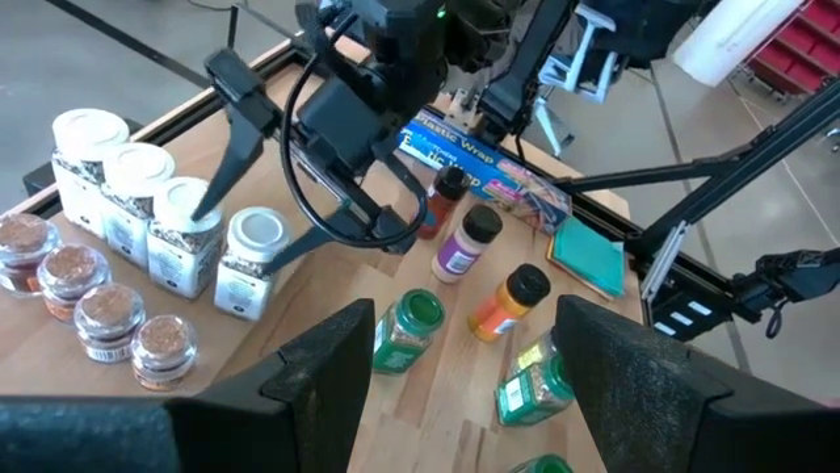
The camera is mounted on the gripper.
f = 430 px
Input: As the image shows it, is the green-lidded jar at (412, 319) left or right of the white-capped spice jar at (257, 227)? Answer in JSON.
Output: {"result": "right"}
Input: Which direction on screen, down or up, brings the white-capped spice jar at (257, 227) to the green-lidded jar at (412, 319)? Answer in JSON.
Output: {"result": "down"}
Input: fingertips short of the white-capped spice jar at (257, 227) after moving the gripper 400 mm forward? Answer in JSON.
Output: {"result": false}
